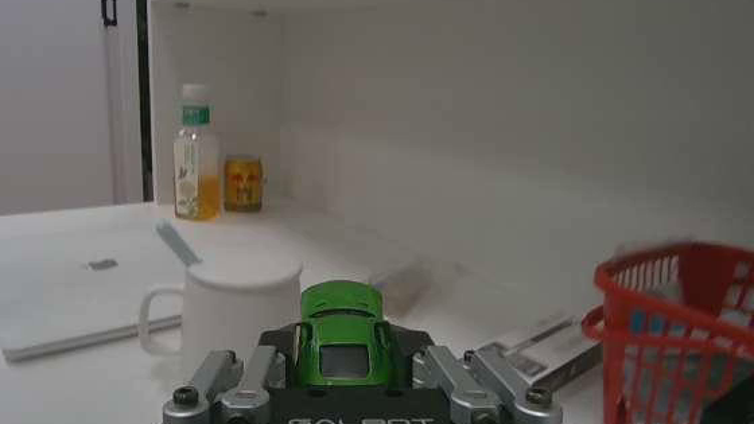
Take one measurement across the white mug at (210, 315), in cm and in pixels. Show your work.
Real span ≈ 12.6 cm
Edges: (153, 353), (295, 261)
Apparent span = sqrt((295 - 153)^2 + (353 - 261)^2) = 169 px
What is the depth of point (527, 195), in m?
0.569
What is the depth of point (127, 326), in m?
0.462
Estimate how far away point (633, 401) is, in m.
0.331
